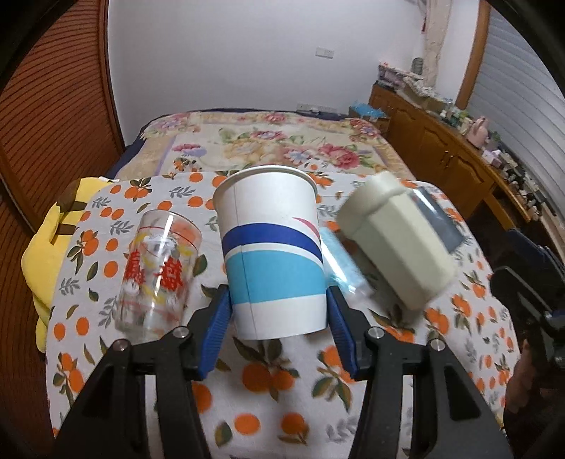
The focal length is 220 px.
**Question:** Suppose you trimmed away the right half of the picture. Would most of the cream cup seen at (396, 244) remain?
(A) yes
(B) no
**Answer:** (B)

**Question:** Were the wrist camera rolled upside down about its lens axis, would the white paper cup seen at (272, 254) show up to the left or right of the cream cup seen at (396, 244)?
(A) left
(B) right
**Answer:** (B)

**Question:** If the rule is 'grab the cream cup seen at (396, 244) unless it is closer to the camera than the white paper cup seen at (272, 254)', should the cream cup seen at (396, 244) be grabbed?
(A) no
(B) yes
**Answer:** (B)

